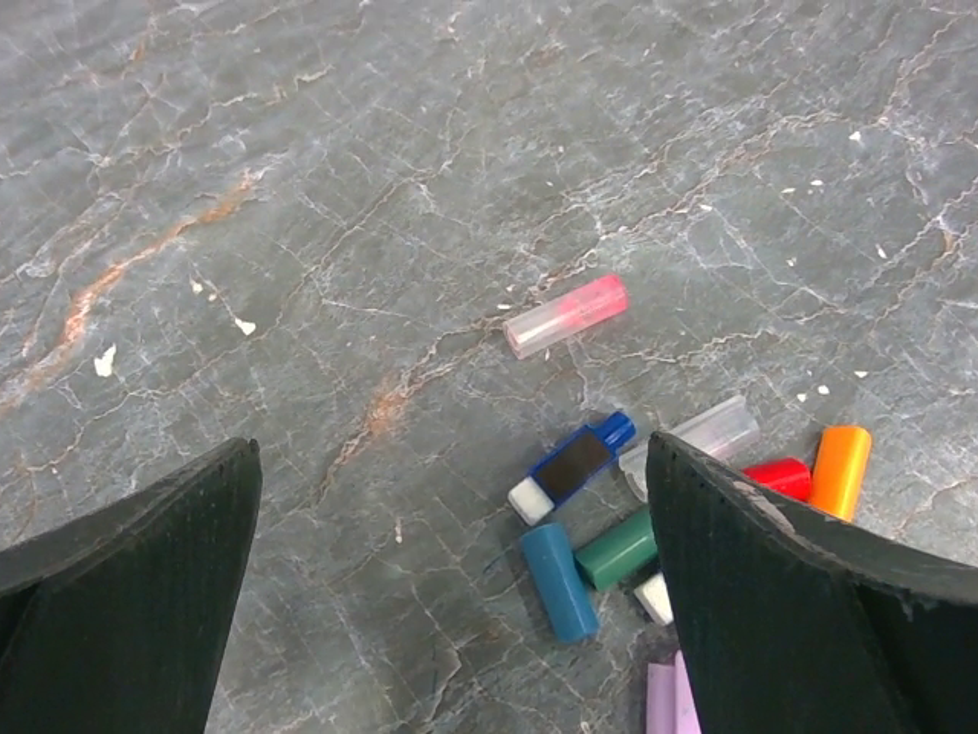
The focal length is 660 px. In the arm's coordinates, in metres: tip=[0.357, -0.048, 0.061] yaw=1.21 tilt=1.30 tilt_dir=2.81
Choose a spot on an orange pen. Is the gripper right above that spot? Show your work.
Orange pen: pixel (844, 442)
Spot straight below the gripper: (467, 500)
Gap right in the picture ≈ 0.108 m
Gap up in the picture ≈ 0.013 m
Picture right, in the arm's axes = (cos(yaw), sin(yaw)) = (cos(1.21), sin(1.21)) = (0.353, 0.936)
Picture up, in the arm's axes = (-sin(yaw), cos(yaw)) = (-0.936, 0.353)
Move = gap right × picture right + gap up × picture up = 0.108 × (0.353, 0.936) + 0.013 × (-0.936, 0.353) = (0.026, 0.106) m
Goal = tip + move = (0.357, -0.048) + (0.026, 0.106) = (0.383, 0.058) m
Distance to move = √(0.026² + 0.106²) = 0.109 m
Lined up (within 0.02 m)? 0.109 ≥ 0.02, so no
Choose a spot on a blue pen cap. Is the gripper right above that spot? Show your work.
Blue pen cap: pixel (547, 549)
Spot straight below the gripper: (467, 500)
Gap right in the picture ≈ 0.022 m
Gap up in the picture ≈ -0.016 m
Picture right, in the arm's axes = (cos(yaw), sin(yaw)) = (cos(1.21), sin(1.21)) = (0.353, 0.936)
Picture up, in the arm's axes = (-sin(yaw), cos(yaw)) = (-0.936, 0.353)
Move = gap right × picture right + gap up × picture up = 0.022 × (0.353, 0.936) + (-0.016) × (-0.936, 0.353) = (0.023, 0.015) m
Goal = tip + move = (0.357, -0.048) + (0.023, 0.015) = (0.380, -0.033) m
Distance to move = √(0.023² + 0.015²) = 0.027 m
Lined up (within 0.02 m)? 0.027 ≥ 0.02, so no
